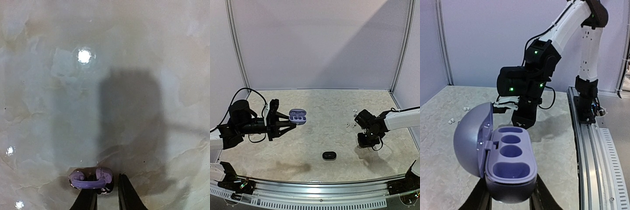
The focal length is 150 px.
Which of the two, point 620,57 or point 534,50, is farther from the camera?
point 620,57

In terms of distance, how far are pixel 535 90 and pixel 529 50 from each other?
0.106m

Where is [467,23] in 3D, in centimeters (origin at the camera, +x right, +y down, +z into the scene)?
(-30.3, -44.6, 68.9)

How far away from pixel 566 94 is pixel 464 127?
0.709m

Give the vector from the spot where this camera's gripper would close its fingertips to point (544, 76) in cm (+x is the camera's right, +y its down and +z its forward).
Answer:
(5.6, -11.8, 25.8)

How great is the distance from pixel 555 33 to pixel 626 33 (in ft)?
1.762

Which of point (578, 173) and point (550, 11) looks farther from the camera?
point (550, 11)

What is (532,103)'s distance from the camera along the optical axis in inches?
15.72

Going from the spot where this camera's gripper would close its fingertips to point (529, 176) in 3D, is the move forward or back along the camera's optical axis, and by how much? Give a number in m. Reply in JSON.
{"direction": "back", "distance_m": 0.028}

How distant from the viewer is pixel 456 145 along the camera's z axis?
0.064 m

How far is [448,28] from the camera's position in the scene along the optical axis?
2.332 ft

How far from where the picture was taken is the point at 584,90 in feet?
1.721

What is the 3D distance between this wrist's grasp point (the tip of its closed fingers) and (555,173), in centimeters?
30.9

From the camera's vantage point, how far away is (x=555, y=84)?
794mm

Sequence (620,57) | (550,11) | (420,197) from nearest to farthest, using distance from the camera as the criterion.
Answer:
(420,197)
(550,11)
(620,57)

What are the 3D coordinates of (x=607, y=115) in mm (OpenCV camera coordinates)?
(354, 46, 573)

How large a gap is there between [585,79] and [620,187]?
0.371 metres

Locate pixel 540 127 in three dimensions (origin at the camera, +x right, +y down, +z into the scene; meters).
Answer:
(0.056, 0.080, 0.516)

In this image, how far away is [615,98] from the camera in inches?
27.53

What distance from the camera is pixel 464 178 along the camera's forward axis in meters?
0.333

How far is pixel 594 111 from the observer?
586 millimetres

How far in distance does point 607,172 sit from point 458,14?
37.96 inches

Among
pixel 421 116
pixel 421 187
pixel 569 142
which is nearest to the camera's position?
pixel 421 187

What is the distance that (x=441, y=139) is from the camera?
0.444m

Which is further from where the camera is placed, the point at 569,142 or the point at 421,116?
the point at 421,116

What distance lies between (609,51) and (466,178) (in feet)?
2.665

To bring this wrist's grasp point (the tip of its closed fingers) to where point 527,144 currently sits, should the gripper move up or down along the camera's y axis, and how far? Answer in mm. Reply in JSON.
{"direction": "up", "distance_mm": 26}
